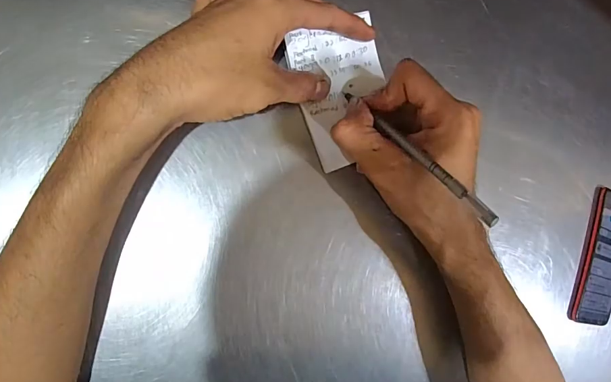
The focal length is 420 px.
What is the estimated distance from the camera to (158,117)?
0.202 m

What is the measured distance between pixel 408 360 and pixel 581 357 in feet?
0.851

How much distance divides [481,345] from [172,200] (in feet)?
0.864

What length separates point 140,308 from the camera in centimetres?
27.7

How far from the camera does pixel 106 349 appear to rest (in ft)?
0.879

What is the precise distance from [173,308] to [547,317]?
374 mm

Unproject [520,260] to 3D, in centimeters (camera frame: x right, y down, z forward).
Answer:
(21.1, 6.4, 36.5)

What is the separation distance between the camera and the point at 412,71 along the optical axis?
25.4cm

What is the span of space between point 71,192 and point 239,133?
0.136m

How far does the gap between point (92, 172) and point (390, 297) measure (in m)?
0.247

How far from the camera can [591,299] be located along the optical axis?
38.7 cm

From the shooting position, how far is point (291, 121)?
31.0 centimetres

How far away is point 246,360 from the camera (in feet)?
0.979

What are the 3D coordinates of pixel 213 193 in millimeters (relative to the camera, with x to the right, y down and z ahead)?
(-65, 1, 291)

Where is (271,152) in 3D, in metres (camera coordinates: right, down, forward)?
(-0.025, -0.028, 0.305)

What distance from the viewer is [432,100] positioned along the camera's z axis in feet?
0.829

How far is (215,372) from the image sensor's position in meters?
0.292
